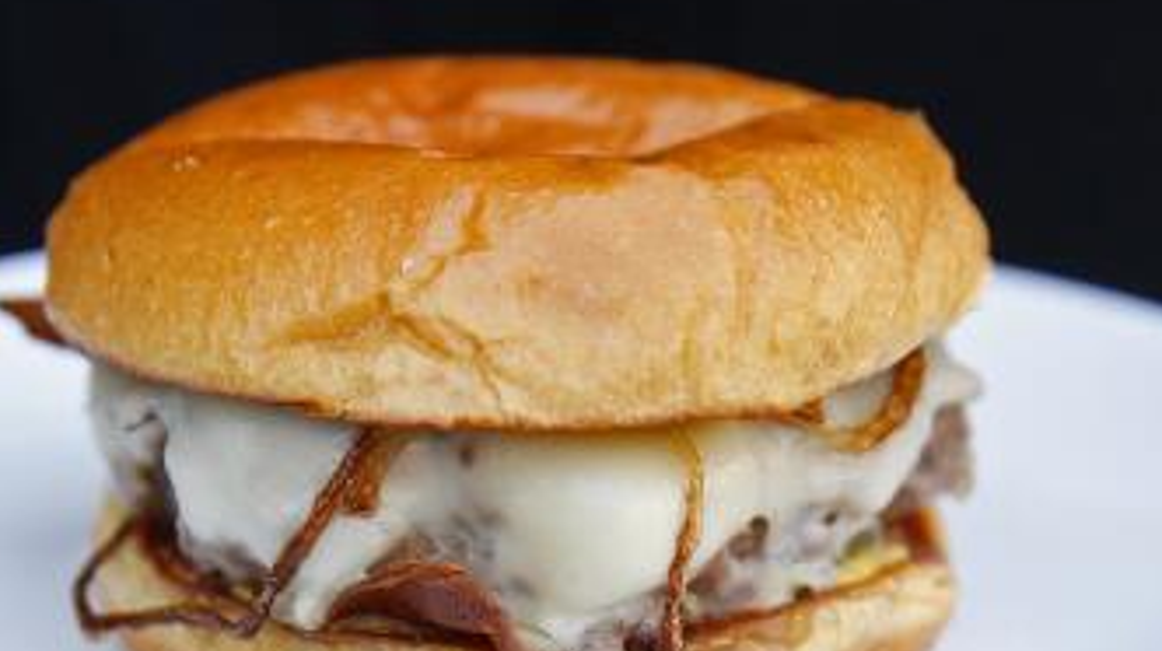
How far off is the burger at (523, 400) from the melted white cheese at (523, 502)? 0.6 inches.
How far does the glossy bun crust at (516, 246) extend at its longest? 4.4 inches.
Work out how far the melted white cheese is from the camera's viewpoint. 19.7 inches.
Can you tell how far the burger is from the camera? 19.3 inches.
